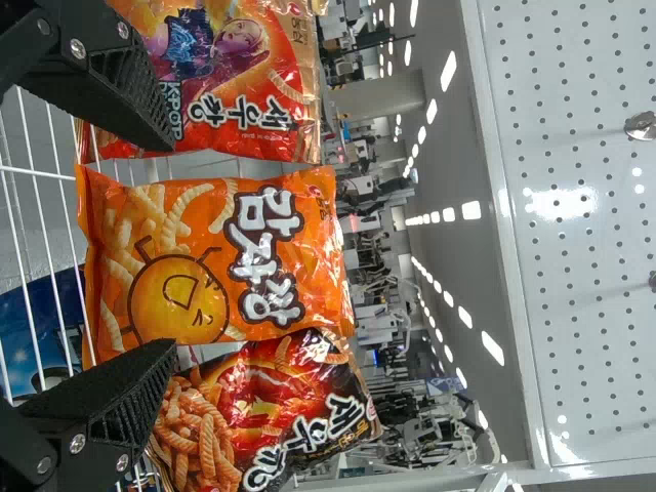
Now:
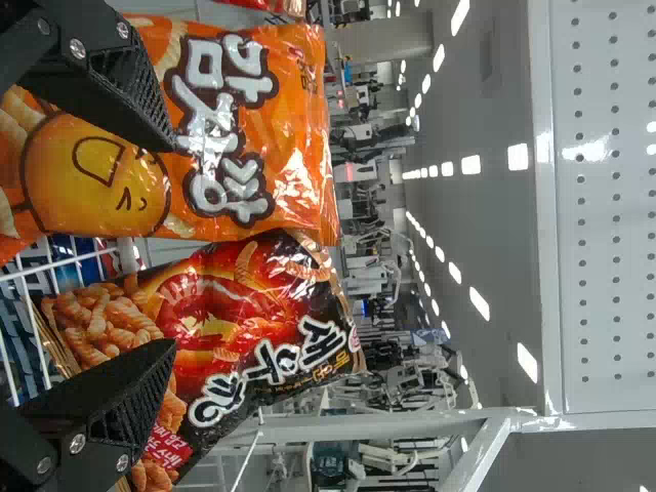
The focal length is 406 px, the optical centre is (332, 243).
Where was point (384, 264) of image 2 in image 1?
[393, 313]
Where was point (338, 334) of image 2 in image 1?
[358, 406]
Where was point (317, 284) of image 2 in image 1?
[338, 366]
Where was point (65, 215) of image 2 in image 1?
[157, 333]
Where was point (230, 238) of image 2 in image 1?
[271, 337]
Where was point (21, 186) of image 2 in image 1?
[127, 314]
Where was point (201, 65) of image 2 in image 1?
[248, 213]
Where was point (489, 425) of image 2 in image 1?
[488, 480]
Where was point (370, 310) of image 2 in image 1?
[382, 360]
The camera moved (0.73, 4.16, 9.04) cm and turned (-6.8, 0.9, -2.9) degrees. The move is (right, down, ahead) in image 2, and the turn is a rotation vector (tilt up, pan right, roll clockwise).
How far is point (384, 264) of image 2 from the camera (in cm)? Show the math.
Match in image 1: (393, 313)
Lens distortion: small
With the camera's turn undone = (393, 313) rotated by (6.8, -0.9, 2.9) degrees = (383, 267)
Shift in y = 267 - 264 = 3 px, too small to triangulate
Depth by eye ≈ 624.1 cm
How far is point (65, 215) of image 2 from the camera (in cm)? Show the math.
Match in image 1: (157, 333)
Lens distortion: small
With the camera's turn undone = (157, 333) rotated by (6.8, -0.9, 2.9) degrees = (149, 275)
Shift in x = 149 - 65 = 84 px
Pixels from centre = 149 - 332 = -183 px
Depth = (focal length * move right - pixels from centre * move ahead) / shift = (406 * 0.73 - (-183) * 9.04) / 84 = (296.38 - (-1654.32)) / 84 = 1950.7 / 84 = 23.2 cm
